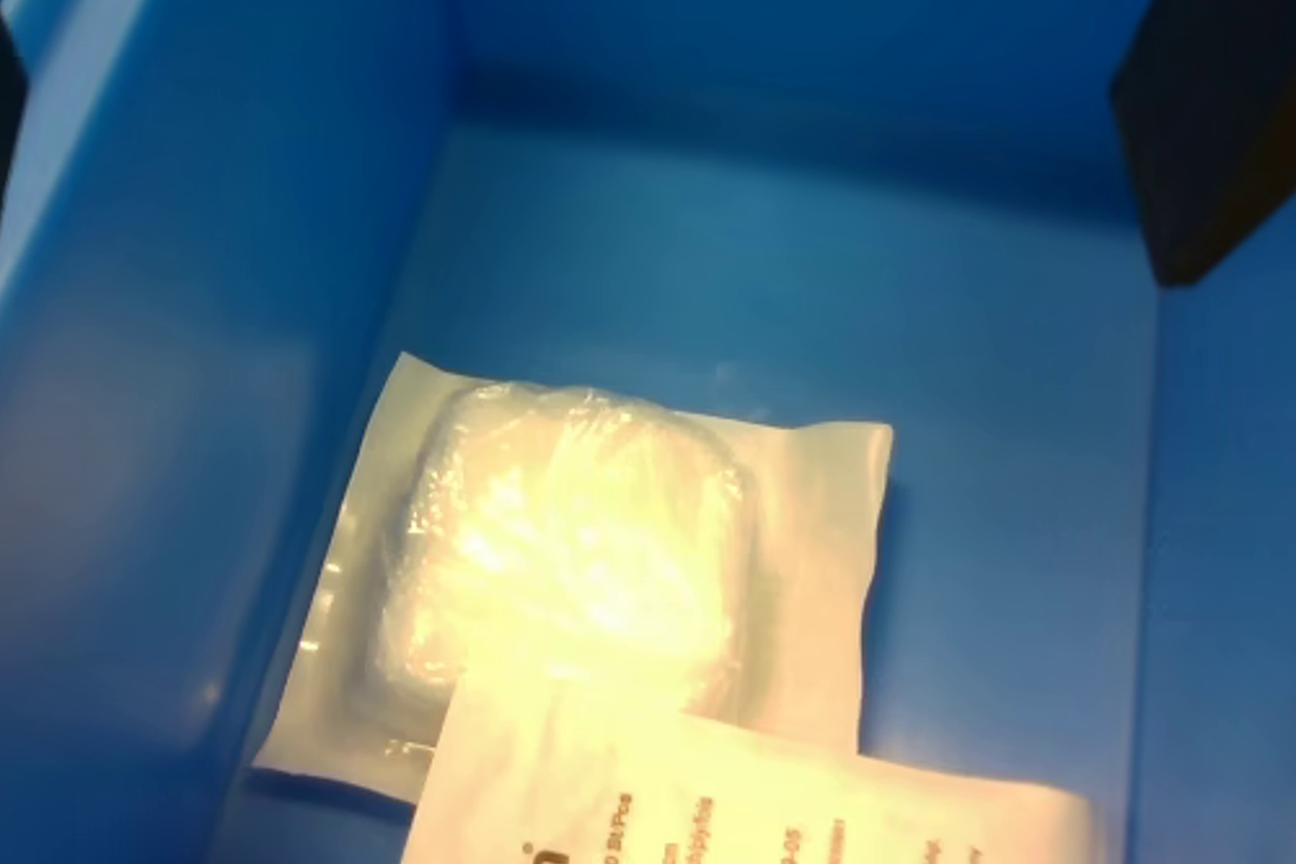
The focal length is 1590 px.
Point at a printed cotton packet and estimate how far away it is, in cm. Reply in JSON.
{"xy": [746, 821], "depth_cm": 22.7}
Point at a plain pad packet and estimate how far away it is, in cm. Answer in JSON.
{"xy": [575, 562], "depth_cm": 24.2}
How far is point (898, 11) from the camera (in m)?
0.28
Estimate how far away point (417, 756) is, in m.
0.24
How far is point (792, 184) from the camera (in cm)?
31.0
